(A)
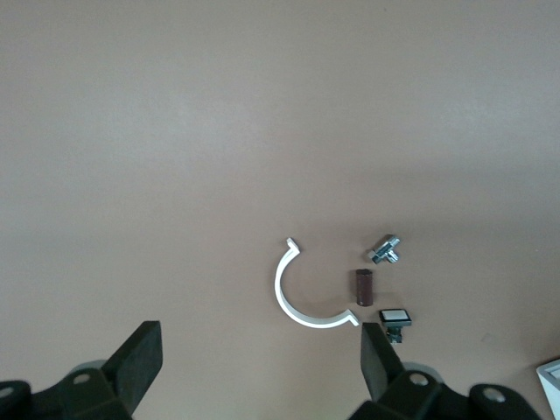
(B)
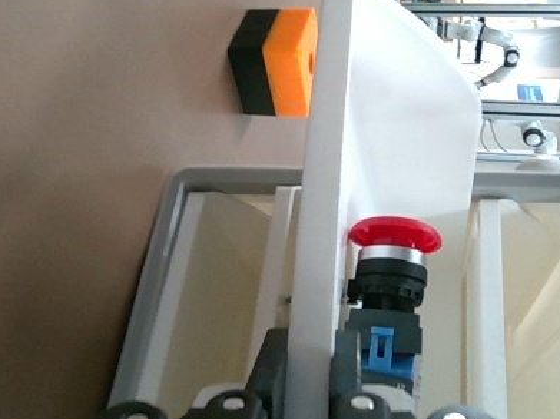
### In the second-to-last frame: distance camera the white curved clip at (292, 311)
0.623 meters from the camera.

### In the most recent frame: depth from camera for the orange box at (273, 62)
About 0.481 meters.

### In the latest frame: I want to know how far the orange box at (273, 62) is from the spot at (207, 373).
I get 0.259 meters.

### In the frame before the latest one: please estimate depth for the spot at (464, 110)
Approximately 0.555 meters.

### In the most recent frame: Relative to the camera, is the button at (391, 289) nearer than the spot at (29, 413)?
Yes

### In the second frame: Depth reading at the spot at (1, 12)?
About 0.245 meters.

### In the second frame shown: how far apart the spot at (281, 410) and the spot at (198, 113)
0.329 meters

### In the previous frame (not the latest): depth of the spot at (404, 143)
0.569 meters.

